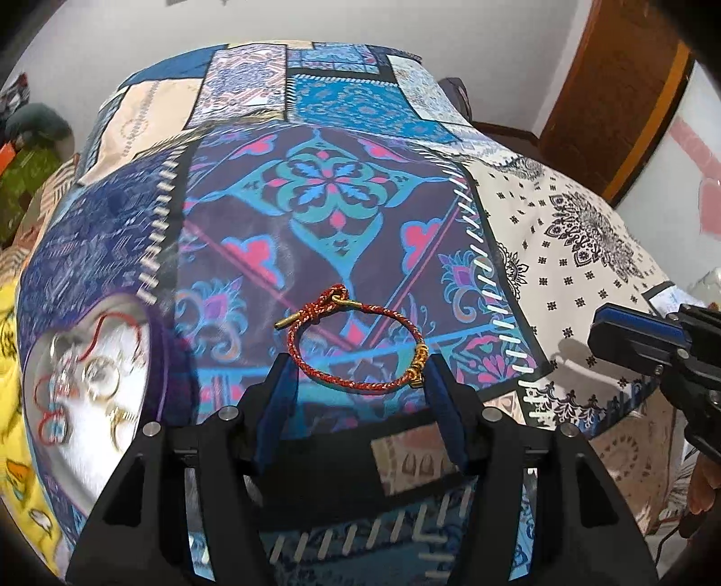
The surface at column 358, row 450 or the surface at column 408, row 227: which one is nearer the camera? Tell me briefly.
The surface at column 358, row 450, it seems.
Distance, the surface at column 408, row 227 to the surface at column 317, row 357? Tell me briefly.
Roughly 8.7 centimeters.
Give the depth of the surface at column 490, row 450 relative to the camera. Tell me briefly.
6.0 centimeters, roughly.
